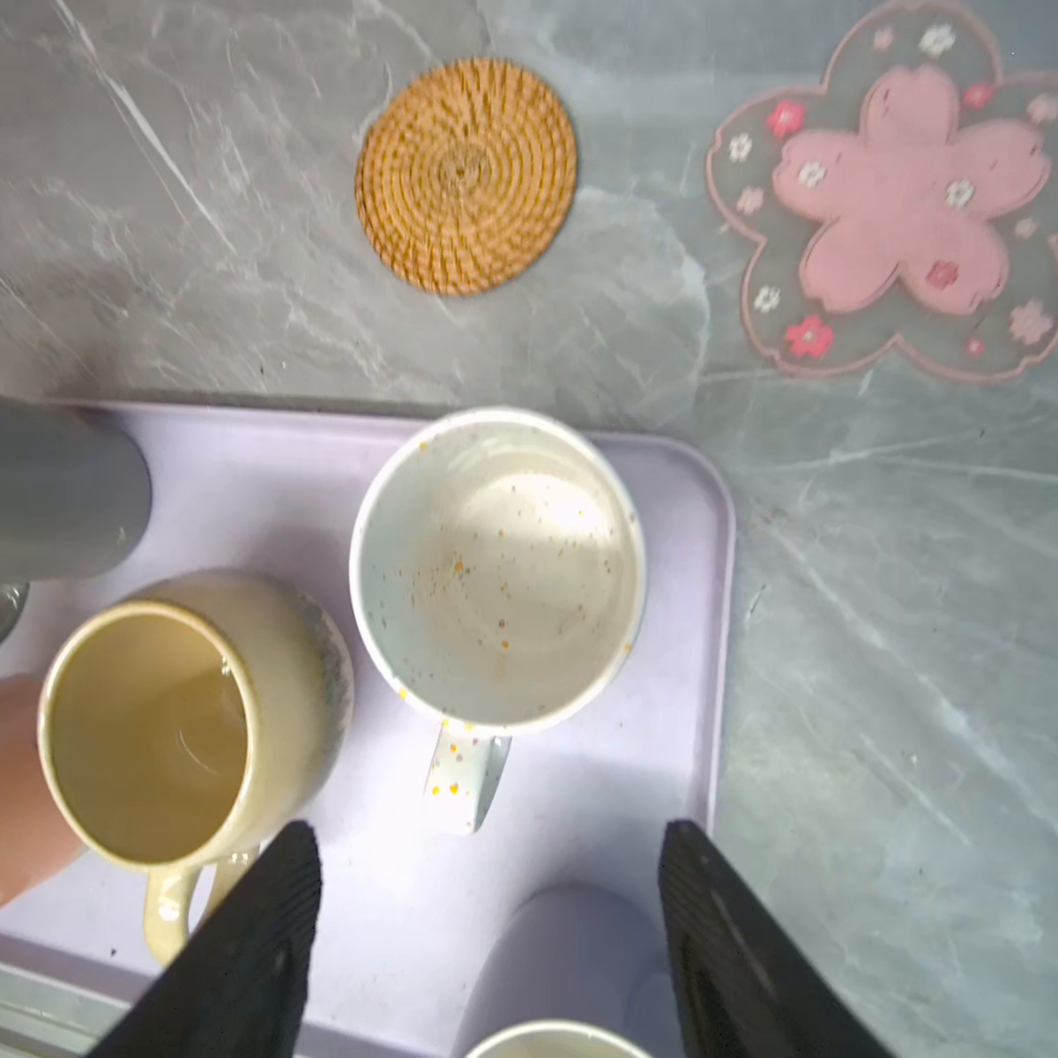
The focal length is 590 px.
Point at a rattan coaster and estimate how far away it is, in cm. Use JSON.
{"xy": [469, 156], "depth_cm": 28.4}
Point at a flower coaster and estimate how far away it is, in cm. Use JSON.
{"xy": [910, 182], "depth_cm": 24.8}
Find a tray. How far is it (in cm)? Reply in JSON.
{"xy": [264, 479], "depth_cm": 29.6}
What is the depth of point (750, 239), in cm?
26.0
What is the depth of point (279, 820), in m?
0.21
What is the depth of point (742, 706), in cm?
24.9
